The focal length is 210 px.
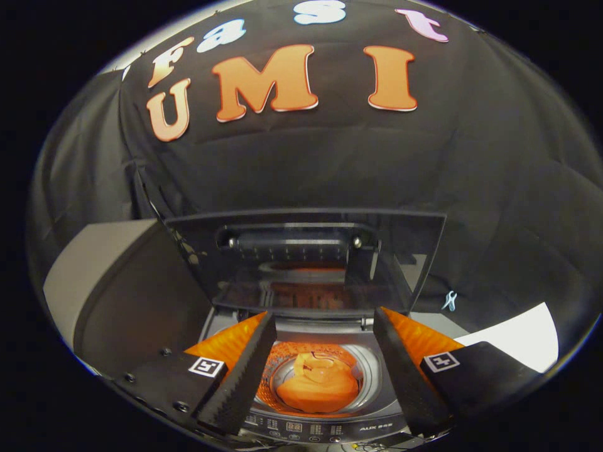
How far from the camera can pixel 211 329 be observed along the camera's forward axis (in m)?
0.319

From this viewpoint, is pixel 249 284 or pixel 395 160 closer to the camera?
pixel 249 284

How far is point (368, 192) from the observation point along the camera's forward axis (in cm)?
69.1

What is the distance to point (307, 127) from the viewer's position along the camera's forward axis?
23.43 inches

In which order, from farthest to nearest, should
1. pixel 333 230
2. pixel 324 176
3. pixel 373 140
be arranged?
pixel 324 176 > pixel 373 140 > pixel 333 230

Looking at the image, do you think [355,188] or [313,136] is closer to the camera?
[313,136]

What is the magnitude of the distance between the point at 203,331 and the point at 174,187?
3.072 ft

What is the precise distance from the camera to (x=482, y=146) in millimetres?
451

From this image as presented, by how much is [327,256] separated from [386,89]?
1.981 ft

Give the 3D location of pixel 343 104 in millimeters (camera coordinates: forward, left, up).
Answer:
(521, -116, 433)

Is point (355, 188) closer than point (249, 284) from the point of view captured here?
No

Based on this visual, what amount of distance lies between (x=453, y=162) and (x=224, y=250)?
28.83 inches

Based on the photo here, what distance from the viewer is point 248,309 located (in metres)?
0.337

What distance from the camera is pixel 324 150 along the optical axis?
2.086ft

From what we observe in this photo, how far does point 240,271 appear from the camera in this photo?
0.288 metres

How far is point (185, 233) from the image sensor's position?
0.859 feet

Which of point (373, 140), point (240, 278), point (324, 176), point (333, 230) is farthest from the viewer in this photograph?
point (324, 176)

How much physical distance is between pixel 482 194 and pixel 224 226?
0.846 m

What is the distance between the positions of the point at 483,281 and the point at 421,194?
0.650m

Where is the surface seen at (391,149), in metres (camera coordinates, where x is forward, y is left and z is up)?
(0.576, -0.282, 0.287)

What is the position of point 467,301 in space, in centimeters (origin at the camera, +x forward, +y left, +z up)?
(79.0, -91.4, -48.0)

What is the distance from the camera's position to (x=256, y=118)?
1.992ft

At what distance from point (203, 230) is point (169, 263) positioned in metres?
0.104
